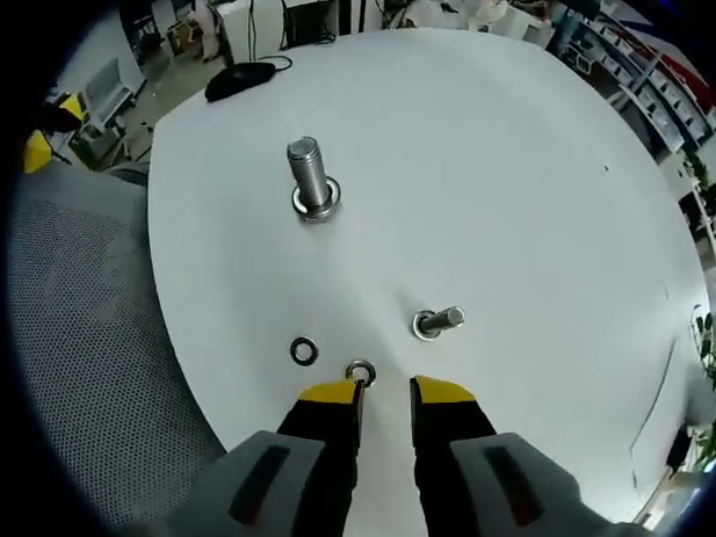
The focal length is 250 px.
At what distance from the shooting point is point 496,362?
14.8 cm

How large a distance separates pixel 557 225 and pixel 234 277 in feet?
0.967

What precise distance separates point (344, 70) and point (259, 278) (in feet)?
0.987

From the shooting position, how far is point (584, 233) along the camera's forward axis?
0.585 ft

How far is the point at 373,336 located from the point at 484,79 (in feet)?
1.333

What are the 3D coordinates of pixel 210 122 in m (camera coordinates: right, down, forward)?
(-0.197, -0.191, 0.236)

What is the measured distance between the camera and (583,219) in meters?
0.183

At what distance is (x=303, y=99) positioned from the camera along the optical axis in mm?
237

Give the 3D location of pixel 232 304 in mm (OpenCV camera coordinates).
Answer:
(-94, 26, 165)

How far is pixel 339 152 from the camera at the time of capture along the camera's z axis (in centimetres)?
20.5

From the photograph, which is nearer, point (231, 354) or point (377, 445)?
point (377, 445)

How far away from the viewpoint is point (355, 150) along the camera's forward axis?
0.205 metres

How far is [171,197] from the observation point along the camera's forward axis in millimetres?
201

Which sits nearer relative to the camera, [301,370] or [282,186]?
[301,370]

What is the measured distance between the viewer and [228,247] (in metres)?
0.179

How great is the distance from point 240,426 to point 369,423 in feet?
0.314

